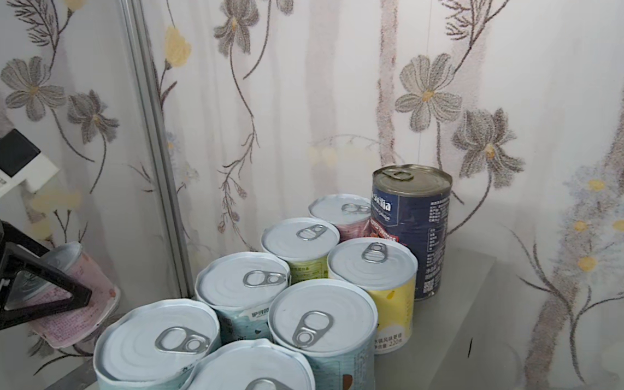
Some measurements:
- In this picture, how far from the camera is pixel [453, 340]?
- 309 millimetres
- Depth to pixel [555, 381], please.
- 531 millimetres
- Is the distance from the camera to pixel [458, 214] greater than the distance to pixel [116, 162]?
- nope
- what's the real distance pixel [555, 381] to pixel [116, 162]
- 892 millimetres
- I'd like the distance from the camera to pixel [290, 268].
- 318 millimetres
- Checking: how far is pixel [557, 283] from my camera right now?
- 499 millimetres
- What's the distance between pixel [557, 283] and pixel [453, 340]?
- 287 millimetres
